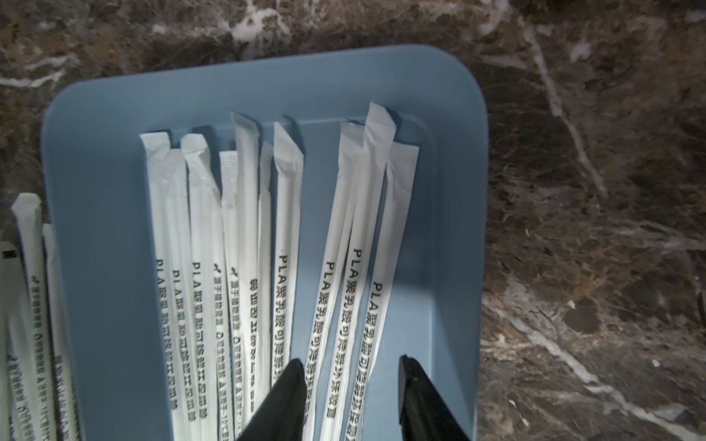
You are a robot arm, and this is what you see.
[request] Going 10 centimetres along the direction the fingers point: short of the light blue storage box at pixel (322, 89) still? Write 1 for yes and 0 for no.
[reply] 0
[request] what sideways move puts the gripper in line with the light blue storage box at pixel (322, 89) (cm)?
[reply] The sideways correction needed to align the end effector with the light blue storage box at pixel (322, 89) is 1.3 centimetres to the left.
